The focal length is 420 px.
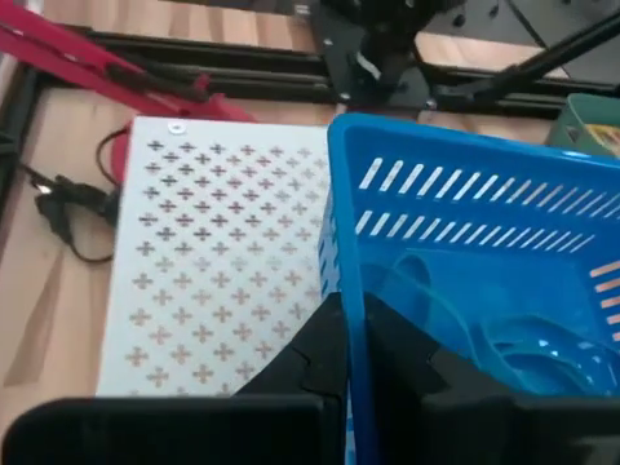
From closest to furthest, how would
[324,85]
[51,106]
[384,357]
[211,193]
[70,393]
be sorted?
[384,357] < [211,193] < [70,393] < [51,106] < [324,85]

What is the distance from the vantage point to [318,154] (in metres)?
0.24

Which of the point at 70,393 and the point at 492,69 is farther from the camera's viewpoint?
the point at 492,69

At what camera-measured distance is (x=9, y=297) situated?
29.5 cm

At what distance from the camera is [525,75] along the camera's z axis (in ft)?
1.66

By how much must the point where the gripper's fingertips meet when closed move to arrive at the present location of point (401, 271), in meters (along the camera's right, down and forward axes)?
(0.026, -0.004, 0.065)

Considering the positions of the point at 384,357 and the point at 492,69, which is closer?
the point at 384,357

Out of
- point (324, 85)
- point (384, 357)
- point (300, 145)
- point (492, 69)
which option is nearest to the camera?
point (384, 357)

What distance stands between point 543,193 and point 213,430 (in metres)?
0.17

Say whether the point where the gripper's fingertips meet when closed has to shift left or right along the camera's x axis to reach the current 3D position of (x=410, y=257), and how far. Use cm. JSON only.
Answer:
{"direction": "right", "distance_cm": 3.1}

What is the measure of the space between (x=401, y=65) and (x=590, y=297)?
0.36 m

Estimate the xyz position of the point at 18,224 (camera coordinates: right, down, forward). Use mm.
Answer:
(-227, -6, 326)

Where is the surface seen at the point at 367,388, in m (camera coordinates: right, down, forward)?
(0.012, 0.033, 0.087)

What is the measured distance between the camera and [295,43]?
53.3 centimetres

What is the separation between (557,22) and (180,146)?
2983 millimetres

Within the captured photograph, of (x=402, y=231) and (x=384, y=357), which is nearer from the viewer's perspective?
(x=384, y=357)

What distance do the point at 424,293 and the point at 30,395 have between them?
25.5 centimetres

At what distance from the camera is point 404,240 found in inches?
7.22

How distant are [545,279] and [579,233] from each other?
2.6 centimetres

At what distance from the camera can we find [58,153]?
37.3 centimetres

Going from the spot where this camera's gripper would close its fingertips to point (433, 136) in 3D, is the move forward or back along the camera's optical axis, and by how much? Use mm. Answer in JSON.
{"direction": "forward", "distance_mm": 33}

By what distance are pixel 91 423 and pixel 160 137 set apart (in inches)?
8.14

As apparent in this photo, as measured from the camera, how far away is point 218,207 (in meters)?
0.20

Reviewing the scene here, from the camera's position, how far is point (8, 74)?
40.0cm

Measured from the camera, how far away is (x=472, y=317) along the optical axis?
0.568 feet

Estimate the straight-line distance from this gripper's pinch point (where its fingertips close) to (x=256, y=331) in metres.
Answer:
0.07

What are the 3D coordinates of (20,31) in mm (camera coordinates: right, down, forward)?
(-151, -104, 218)
